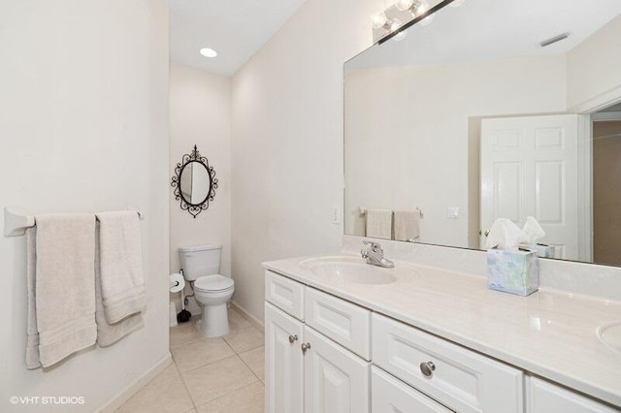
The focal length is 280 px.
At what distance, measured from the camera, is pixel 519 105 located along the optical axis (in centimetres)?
103

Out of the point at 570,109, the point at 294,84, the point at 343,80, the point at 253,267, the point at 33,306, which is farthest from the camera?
the point at 253,267

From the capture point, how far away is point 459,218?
4.00ft

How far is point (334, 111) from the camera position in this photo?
1759mm

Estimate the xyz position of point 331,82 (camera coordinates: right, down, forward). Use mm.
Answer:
(133, -790, 1781)

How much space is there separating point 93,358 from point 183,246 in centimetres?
142

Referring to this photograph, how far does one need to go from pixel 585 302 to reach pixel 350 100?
135cm

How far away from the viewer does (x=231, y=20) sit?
220 centimetres

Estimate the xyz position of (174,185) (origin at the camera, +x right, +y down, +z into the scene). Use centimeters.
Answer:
(-137, -21, 280)

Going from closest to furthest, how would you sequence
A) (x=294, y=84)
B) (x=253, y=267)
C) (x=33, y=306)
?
1. (x=33, y=306)
2. (x=294, y=84)
3. (x=253, y=267)

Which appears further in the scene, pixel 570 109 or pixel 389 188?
pixel 389 188

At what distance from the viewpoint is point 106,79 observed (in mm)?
1559

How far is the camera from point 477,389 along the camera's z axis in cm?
60

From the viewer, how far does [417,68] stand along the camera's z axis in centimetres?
138

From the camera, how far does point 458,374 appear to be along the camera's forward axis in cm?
64

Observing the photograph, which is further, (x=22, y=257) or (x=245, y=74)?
(x=245, y=74)

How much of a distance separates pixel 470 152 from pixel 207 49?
2490 mm

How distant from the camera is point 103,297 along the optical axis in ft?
4.66

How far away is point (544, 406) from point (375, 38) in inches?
63.4

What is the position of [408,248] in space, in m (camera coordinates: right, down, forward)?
(0.48, 0.21, 1.37)

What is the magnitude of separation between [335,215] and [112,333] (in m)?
1.40

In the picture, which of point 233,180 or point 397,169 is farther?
point 233,180

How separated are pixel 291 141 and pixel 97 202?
129 cm
